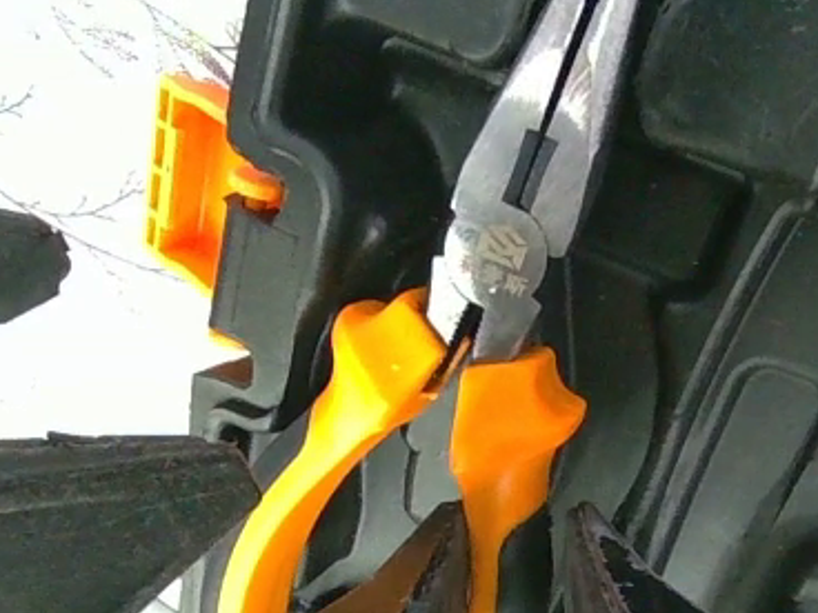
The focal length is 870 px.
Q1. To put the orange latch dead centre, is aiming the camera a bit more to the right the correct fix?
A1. No.

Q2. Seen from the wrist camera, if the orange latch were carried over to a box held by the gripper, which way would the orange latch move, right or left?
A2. Right.

